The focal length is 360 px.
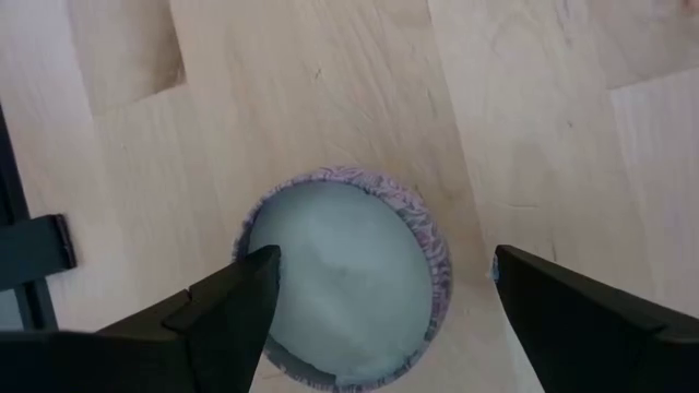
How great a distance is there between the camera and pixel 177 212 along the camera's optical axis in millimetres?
137

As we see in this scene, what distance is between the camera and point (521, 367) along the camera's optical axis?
119 mm

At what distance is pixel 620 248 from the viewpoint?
111 millimetres

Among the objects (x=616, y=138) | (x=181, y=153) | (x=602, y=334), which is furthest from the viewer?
(x=181, y=153)

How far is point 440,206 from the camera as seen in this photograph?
0.120m

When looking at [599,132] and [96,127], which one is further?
[96,127]

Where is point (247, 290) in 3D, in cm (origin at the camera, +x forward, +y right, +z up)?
(8.2, -2.4, -2.1)

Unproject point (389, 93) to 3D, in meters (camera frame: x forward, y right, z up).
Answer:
(0.120, 0.013, 0.036)

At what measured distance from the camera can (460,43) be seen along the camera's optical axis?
0.115m

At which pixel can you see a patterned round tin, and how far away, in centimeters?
[344, 277], 9.5 centimeters

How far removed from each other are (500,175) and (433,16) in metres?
0.057

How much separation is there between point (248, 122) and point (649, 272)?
0.469ft

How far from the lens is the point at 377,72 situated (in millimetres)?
121

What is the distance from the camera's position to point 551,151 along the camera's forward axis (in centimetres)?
11.3

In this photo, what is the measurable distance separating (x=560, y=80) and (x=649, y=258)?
6.3 cm

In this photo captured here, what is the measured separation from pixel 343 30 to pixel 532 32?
0.061m

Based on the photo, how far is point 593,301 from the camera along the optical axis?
6.8 centimetres

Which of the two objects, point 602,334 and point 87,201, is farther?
point 87,201
